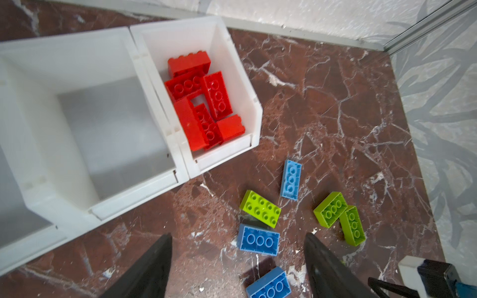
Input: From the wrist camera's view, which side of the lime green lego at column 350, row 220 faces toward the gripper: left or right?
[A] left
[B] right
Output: [A] left
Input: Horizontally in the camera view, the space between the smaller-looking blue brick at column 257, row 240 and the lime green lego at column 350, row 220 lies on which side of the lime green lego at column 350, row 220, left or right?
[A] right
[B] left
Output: [B] left
